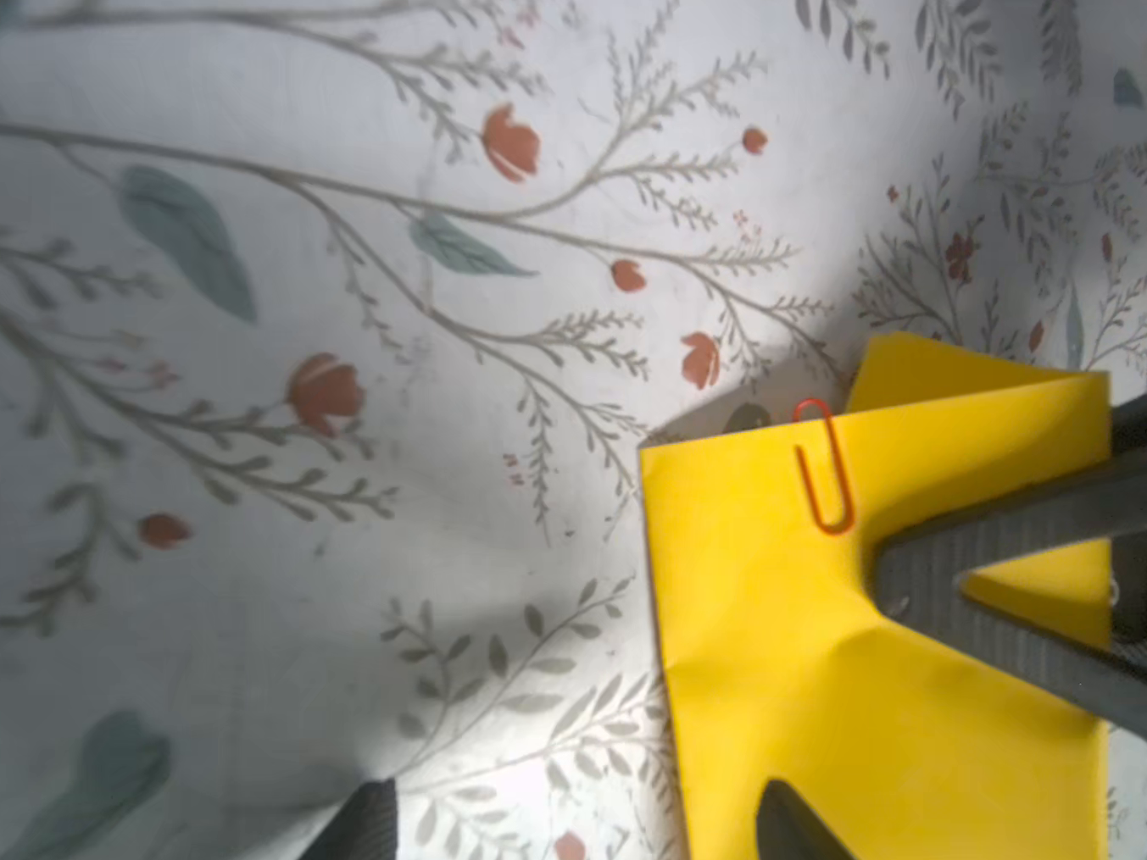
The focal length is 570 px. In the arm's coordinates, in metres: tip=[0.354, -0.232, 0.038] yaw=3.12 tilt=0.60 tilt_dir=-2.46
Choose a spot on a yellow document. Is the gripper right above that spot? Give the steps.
Yellow document: pixel (900, 752)
Spot straight below the gripper: (514, 739)
Gap right in the picture ≈ 0.084 m
Gap up in the picture ≈ -0.011 m
Picture right, in the arm's axes = (cos(yaw), sin(yaw)) = (cos(3.12), sin(3.12)) = (-1.000, 0.022)
Picture up, in the arm's axes = (-sin(yaw), cos(yaw)) = (-0.022, -1.000)
Move = gap right × picture right + gap up × picture up = 0.084 × (-1.000, 0.022) + (-0.011) × (-0.022, -1.000) = (-0.084, 0.013) m
New position = tip + move = (0.354, -0.232) + (-0.084, 0.013) = (0.270, -0.219) m
Length of the move = √((-0.084)² + 0.013²) = 0.085 m
Lined up (within 0.02 m)? 0.085 ≥ 0.02, so no
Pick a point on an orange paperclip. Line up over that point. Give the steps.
Orange paperclip: pixel (826, 473)
Spot straight below the gripper: (514, 739)
Gap right in the picture ≈ 0.062 m
Gap up in the picture ≈ 0.050 m
Picture right, in the arm's axes = (cos(yaw), sin(yaw)) = (cos(3.12), sin(3.12)) = (-1.000, 0.022)
Picture up, in the arm's axes = (-sin(yaw), cos(yaw)) = (-0.022, -1.000)
Move = gap right × picture right + gap up × picture up = 0.062 × (-1.000, 0.022) + 0.050 × (-0.022, -1.000) = (-0.063, -0.049) m
New position = tip + move = (0.354, -0.232) + (-0.063, -0.049) = (0.291, -0.281) m
Length of the move = √((-0.063)² + (-0.049)²) = 0.080 m
Lined up already (within 0.02 m)? 0.080 ≥ 0.02, so no
